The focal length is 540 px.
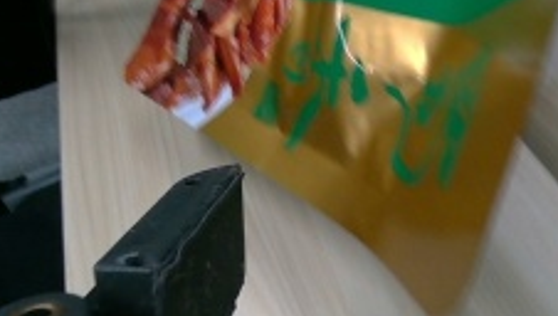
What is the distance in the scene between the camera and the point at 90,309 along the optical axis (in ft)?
0.229

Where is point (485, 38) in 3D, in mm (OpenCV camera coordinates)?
(54, -31, 134)

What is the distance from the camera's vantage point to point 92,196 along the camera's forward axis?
277 millimetres

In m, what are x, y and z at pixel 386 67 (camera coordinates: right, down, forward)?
(0.031, -0.026, 0.152)

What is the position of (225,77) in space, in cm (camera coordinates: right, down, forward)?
(-1.8, -2.9, 19.9)

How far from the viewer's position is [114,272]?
0.225ft

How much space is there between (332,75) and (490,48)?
1.98 inches

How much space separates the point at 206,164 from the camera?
10.51 inches

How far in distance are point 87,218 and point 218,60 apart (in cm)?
11.5

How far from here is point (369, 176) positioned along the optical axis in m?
0.157

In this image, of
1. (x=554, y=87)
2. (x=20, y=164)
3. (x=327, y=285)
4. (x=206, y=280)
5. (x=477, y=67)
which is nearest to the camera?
(x=206, y=280)

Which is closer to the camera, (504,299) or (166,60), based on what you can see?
(504,299)

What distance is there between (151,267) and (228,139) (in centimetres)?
13.2

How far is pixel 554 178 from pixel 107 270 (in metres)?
0.181

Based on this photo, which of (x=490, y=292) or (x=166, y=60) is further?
(x=166, y=60)

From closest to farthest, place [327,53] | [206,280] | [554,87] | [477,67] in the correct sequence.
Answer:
1. [206,280]
2. [477,67]
3. [327,53]
4. [554,87]

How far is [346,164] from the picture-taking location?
0.162 metres

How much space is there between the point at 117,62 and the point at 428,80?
0.253 m

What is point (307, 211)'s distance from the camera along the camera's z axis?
0.228m

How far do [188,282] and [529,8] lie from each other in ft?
0.348

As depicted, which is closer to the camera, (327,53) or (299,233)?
(327,53)

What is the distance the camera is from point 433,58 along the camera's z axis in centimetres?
14.2

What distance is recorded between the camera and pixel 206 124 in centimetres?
20.6
